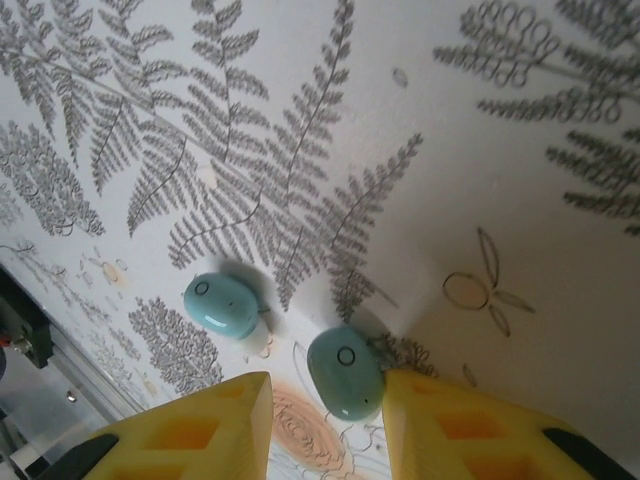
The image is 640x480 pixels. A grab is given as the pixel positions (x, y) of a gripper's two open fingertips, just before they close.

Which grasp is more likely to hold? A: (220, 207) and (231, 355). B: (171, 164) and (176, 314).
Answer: A

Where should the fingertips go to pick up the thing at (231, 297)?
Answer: [[240, 355], [243, 226]]

